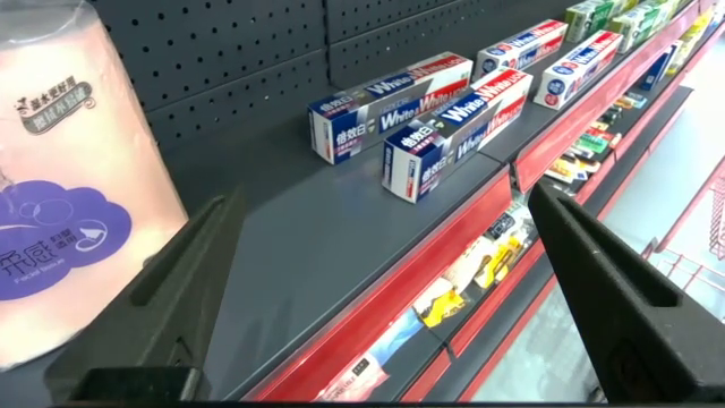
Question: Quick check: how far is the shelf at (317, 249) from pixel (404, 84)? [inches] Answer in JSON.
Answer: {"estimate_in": 8.7}

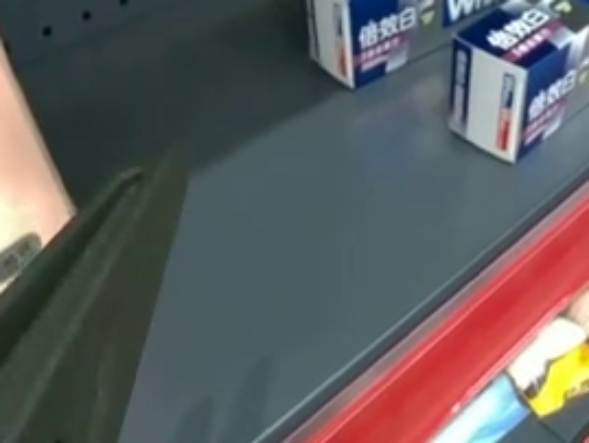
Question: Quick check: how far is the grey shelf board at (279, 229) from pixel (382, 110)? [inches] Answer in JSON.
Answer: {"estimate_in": 3.8}

